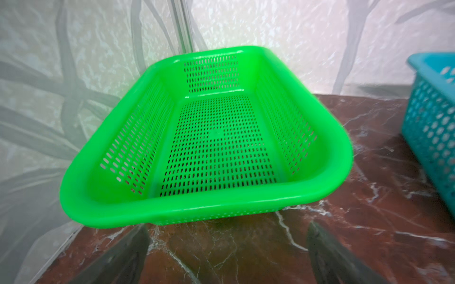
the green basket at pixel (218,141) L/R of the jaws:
Left.
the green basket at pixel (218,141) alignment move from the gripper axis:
1 cm to the left, 5 cm down.
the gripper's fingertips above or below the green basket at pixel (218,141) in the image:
Below.
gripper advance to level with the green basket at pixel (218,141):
20 cm.
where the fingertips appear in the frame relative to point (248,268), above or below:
Above.
